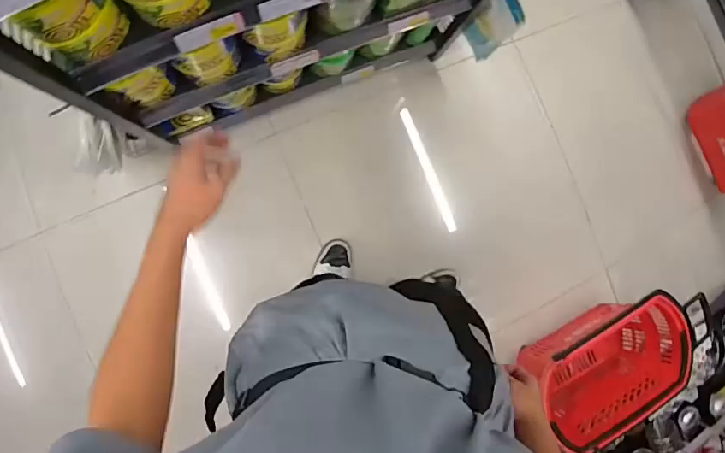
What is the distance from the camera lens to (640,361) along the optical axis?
1423 mm

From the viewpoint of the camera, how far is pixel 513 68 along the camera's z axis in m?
1.521

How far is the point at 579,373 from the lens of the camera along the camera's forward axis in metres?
1.556

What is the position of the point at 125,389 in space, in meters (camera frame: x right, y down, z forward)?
(-0.200, 0.147, 0.405)

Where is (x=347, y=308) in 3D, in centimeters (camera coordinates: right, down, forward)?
(-1.6, 8.9, 56.2)

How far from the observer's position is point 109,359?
1.358 feet

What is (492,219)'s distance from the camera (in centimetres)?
177.3

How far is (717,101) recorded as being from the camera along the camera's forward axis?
1313 mm

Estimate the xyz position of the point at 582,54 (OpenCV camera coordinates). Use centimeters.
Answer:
(68.8, -51.0, 146.1)

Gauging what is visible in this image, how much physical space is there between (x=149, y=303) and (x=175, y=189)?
0.128m

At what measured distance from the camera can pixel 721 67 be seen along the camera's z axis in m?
1.518

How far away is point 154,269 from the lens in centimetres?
47.2

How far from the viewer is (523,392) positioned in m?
0.651
